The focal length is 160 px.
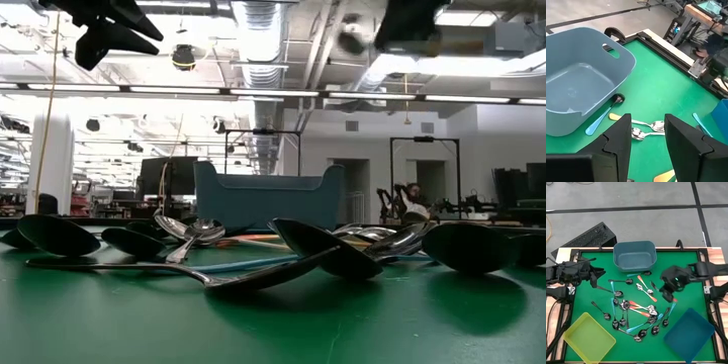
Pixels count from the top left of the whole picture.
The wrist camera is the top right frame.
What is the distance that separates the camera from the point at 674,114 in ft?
1.702

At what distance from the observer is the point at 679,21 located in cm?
247.3

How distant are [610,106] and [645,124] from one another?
4.20 inches

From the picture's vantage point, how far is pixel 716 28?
1.702 m

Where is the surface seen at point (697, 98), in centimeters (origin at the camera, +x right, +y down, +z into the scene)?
(22.7, 3.0, 62.7)

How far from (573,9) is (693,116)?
2.502m

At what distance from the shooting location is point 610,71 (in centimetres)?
48.5

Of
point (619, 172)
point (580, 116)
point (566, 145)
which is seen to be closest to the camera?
point (619, 172)

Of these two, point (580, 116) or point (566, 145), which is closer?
point (580, 116)

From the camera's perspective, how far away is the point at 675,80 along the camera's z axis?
0.656 metres

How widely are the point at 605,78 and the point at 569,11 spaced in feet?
7.505

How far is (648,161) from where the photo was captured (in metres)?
0.373

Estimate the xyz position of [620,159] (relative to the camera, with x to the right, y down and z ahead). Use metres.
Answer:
(-0.007, 0.027, 0.064)

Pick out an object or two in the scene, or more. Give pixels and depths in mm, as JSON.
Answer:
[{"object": "light blue spoon", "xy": [598, 120], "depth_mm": 393}, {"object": "grey-blue bin", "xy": [566, 76], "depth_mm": 442}]

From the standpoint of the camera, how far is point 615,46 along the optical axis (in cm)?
44.7

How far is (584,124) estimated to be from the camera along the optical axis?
0.372 m

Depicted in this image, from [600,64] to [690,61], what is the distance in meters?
0.515

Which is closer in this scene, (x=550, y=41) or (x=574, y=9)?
(x=550, y=41)
